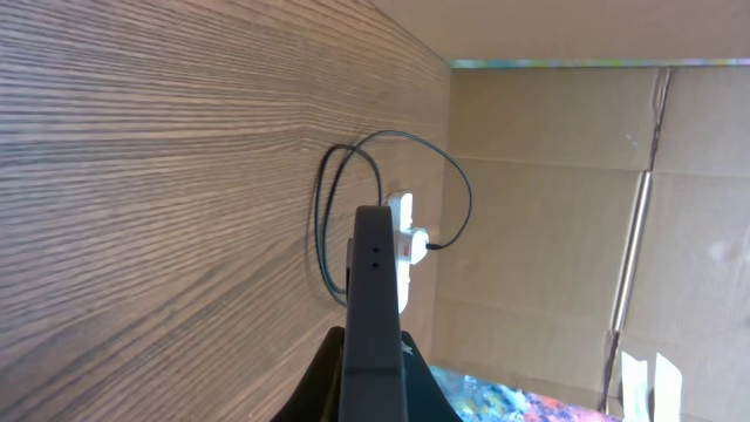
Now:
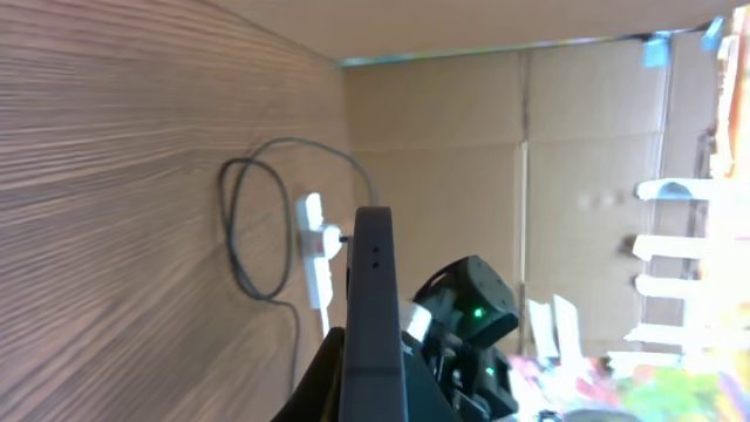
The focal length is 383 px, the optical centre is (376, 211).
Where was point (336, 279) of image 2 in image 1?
[418, 286]
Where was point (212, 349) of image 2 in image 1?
[289, 335]
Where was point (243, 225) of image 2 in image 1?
[337, 214]
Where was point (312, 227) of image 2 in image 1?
[401, 228]
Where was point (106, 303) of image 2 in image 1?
[203, 268]
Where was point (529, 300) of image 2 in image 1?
[622, 352]
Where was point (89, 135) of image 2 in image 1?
[217, 96]
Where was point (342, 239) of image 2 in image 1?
[429, 246]
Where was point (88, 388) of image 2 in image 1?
[175, 352]
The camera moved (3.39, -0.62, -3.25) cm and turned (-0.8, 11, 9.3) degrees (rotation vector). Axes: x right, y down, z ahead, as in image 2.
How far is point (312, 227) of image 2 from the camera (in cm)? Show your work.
Match in image 1: (401, 228)
Lens distortion: small
Corrected for the turn = (401, 228) rotated by (0.8, -11, -9.3) degrees = (330, 224)
Parallax in x = 330 − 312 = 18 px
Pixels from centre = 330 − 376 = -46 px
Depth = (focal length × move right − pixels from centre × move ahead) ÷ parallax = (383 × 3.39 − (-46) × (-3.25)) ÷ 18 = (1298.37 − 149.5) ÷ 18 = 1148.87 ÷ 18 = 63.8 cm
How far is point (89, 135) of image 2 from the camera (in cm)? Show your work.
Match in image 1: (217, 96)
Lens distortion: small
Corrected for the turn = (217, 96) rotated by (0.8, -11, -9.3) degrees = (101, 114)
Parallax in y = 114 − 135 = -21 px
Pixels from centre = 114 − 211 = -97 px
Depth = (focal length × move down − pixels from centre × move ahead) ÷ parallax = (383 × (-0.62) − (-97) × (-3.25)) ÷ (-21) = (-237.46 − 315.25) ÷ (-21) = -552.71 ÷ (-21) = 26.3 cm
